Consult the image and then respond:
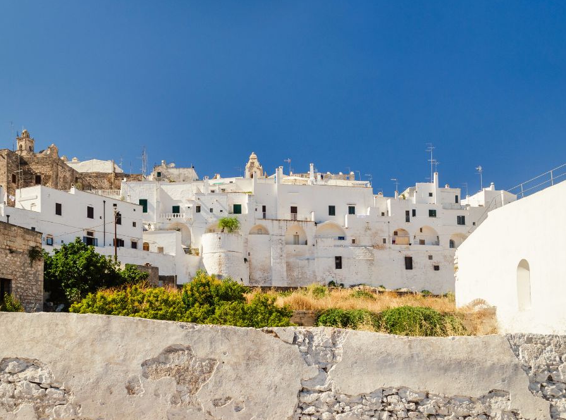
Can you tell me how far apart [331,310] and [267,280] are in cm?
2943

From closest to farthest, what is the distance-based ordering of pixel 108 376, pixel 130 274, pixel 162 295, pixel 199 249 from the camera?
pixel 108 376, pixel 162 295, pixel 130 274, pixel 199 249

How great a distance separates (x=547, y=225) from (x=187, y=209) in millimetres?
39104

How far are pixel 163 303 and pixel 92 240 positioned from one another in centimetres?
2498

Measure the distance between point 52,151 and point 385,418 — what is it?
162ft

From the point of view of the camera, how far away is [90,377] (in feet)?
13.8

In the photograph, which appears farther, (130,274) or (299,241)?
(299,241)

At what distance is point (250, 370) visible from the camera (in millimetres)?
4324

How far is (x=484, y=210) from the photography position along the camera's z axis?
53142 millimetres

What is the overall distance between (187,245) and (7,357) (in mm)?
42950

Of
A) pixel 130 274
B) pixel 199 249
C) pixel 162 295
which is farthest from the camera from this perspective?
pixel 199 249

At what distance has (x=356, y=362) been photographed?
438cm

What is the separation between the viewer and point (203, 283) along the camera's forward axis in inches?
688

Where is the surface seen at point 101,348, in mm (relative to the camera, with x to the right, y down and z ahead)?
(-1419, 1081, 4276)

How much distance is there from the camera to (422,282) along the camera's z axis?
49352 millimetres

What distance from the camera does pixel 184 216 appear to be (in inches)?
1873

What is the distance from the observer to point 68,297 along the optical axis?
22.3m

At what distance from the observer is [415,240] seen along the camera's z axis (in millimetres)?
51891

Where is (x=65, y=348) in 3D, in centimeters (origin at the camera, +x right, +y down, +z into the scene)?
(-170, 108, 427)

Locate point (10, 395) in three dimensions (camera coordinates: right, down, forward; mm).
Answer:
(-2111, 1438, 4236)

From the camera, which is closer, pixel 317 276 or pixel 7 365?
pixel 7 365

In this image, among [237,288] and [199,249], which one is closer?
[237,288]

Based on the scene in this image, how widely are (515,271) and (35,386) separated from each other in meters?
11.6
